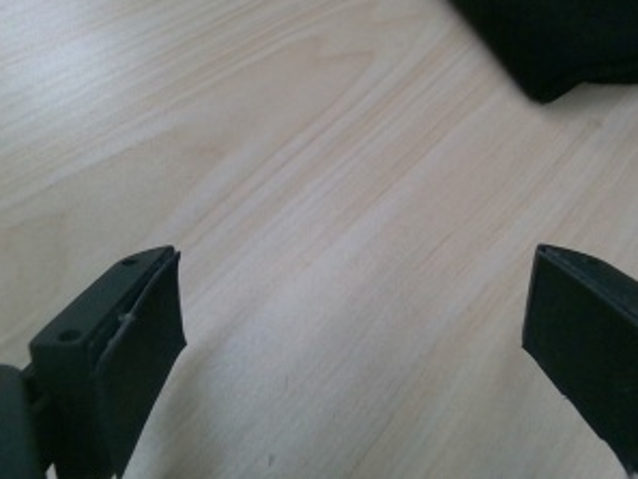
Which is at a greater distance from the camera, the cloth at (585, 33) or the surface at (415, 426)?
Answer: The cloth at (585, 33).
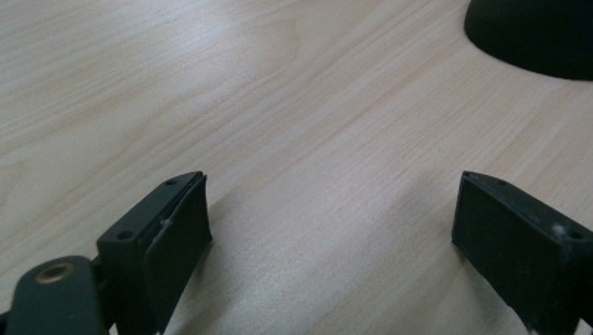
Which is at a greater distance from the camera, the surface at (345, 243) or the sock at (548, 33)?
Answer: The sock at (548, 33).
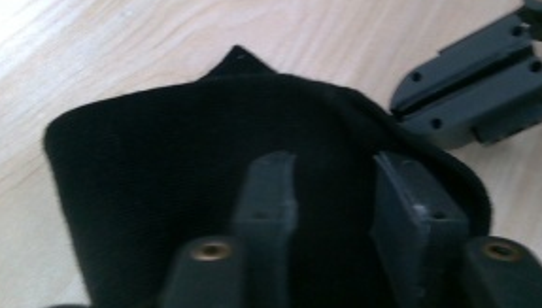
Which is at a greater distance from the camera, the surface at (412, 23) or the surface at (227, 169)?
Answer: The surface at (412, 23).
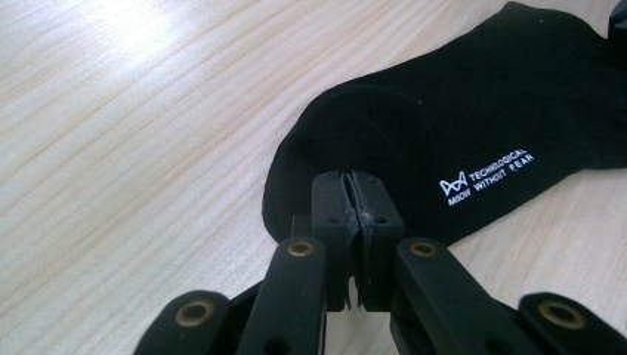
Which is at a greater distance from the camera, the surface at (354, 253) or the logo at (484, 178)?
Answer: The logo at (484, 178).
